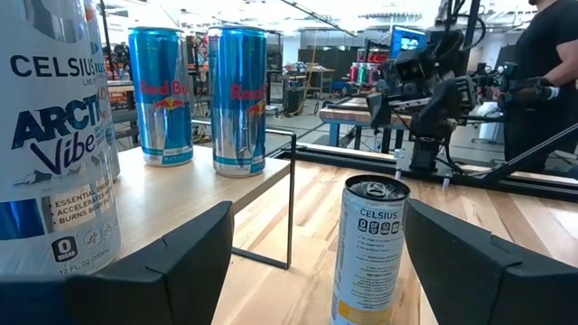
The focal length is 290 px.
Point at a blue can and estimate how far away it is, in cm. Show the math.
Pixel: (237, 43)
Opposite edges: (237, 26), (237, 176)
Span in pixels = 176 - 26 = 150 px
Actual span ~ 13.4 cm
Depth = focal length * actual span / span in pixels = 290 * 13.4 / 150 = 25.9 cm
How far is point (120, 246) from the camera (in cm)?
16.8
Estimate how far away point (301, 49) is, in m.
4.675
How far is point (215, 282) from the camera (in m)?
0.086
